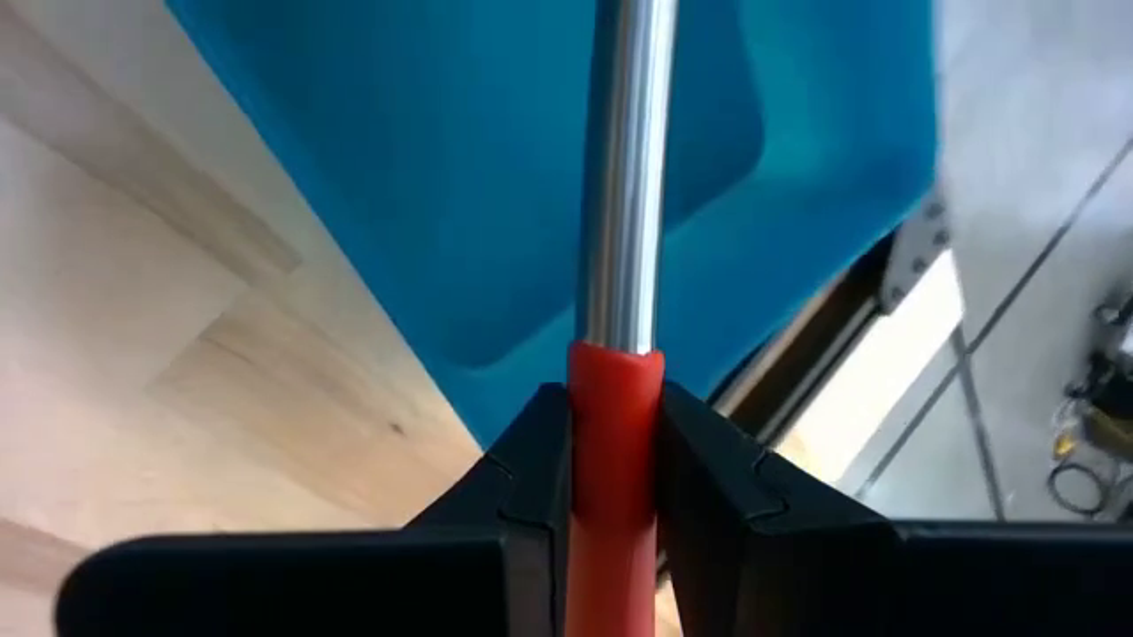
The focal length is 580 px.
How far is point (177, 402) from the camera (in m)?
0.162
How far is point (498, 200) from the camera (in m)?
0.193
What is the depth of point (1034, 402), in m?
2.908
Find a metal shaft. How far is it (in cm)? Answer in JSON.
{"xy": [634, 34], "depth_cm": 8.8}
